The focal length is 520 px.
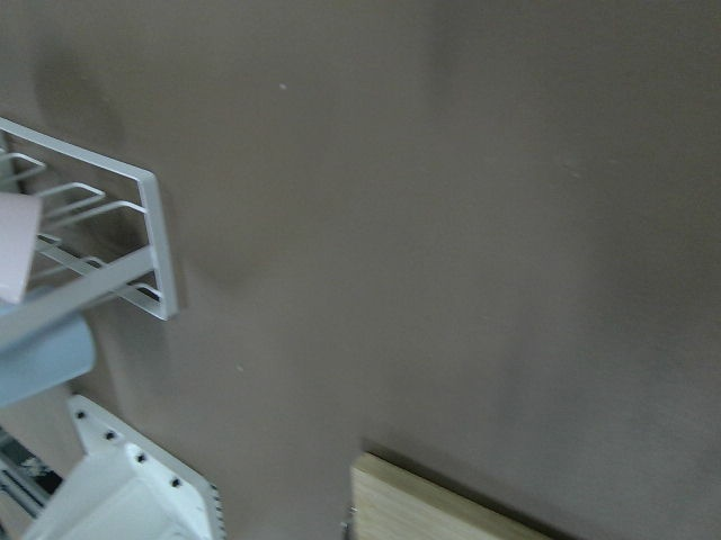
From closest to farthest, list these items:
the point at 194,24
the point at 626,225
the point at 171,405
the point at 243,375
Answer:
the point at 626,225, the point at 194,24, the point at 243,375, the point at 171,405

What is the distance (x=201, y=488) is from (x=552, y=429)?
43.8 cm

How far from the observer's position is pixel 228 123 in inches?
12.55

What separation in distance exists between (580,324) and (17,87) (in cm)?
47.6

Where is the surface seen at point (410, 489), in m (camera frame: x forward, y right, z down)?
(0.357, 0.033, 0.152)

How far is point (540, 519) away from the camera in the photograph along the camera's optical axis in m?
0.320

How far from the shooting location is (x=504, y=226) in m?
0.247

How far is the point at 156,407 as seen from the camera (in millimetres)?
571

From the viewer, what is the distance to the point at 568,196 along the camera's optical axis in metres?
0.224

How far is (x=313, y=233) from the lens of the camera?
0.320 metres

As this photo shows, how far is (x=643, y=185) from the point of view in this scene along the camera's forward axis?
0.206 meters

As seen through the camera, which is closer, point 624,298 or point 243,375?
point 624,298

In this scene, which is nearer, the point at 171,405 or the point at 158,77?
the point at 158,77

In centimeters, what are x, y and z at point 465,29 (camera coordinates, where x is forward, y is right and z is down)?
(21.8, 4.3, -10.0)

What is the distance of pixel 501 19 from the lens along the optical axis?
20.8 centimetres

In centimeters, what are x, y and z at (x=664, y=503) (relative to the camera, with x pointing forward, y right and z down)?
(26.5, 15.5, 12.1)

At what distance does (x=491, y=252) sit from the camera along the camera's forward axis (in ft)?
0.843

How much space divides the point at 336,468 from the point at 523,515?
6.09 inches

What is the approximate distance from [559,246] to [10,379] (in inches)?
14.15

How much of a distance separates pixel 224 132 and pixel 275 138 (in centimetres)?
4.2

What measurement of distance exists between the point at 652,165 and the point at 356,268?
166 mm

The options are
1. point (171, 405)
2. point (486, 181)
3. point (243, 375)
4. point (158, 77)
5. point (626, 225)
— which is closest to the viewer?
point (626, 225)

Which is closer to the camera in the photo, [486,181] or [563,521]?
[486,181]
